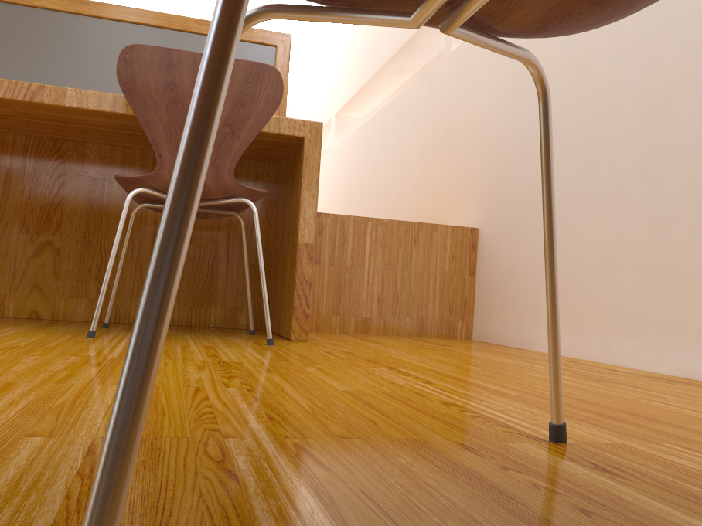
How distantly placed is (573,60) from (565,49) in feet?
0.22

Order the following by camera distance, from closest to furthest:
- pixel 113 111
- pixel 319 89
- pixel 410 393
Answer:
pixel 410 393, pixel 113 111, pixel 319 89

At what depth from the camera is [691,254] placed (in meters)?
1.49

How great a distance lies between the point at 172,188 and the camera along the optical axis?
252 millimetres

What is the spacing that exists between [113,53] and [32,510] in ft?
6.92

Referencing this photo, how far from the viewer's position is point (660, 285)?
1574 mm

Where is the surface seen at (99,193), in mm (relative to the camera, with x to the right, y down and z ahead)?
(-789, -218, 2171)

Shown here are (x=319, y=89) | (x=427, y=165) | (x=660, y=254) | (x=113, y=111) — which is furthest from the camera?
(x=319, y=89)

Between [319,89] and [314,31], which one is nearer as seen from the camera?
[319,89]

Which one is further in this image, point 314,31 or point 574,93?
point 314,31

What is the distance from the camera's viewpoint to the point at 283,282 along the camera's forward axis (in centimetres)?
205

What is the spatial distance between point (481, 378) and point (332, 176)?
3.89 meters

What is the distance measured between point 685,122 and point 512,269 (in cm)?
84

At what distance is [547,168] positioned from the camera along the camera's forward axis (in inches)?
25.4

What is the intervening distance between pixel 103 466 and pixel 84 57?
88.5 inches

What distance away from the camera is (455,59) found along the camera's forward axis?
2893 millimetres

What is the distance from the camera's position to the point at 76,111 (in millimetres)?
1771

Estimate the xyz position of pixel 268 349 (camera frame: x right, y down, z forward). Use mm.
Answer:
(-185, 195, 1545)

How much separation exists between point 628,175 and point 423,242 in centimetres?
90

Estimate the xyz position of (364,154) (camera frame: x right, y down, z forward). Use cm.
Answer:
(8, -67, 420)

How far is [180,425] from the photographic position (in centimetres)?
65

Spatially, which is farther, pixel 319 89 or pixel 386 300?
pixel 319 89

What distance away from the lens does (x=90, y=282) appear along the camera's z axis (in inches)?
84.9
